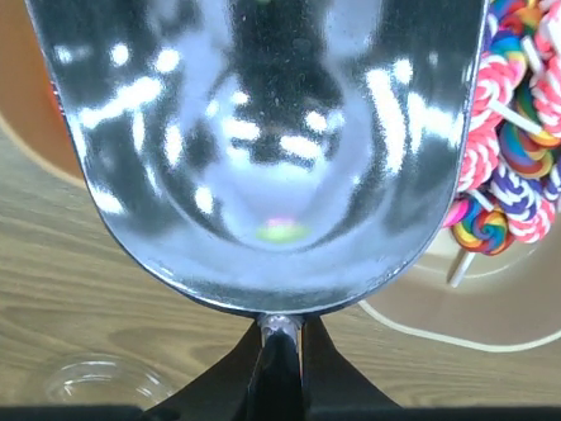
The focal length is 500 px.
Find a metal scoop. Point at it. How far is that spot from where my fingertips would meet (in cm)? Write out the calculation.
Where the fingertips would meet: at (289, 322), depth ≈ 14.9 cm
Metal scoop: at (269, 146), depth ≈ 8.6 cm
Forward = object depth − fingertip depth = 8.6 − 14.9 = -6.3 cm
Right of the fingertips ≈ -0.1 cm
Down from the fingertips ≈ -3.8 cm
Distance = √(forward² + right² + down²) = √((-6.3)² + (-0.1)² + (-3.8)²) = 7.4 cm
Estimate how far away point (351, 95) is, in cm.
8.4
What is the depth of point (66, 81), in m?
0.07
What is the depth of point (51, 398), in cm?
22.5
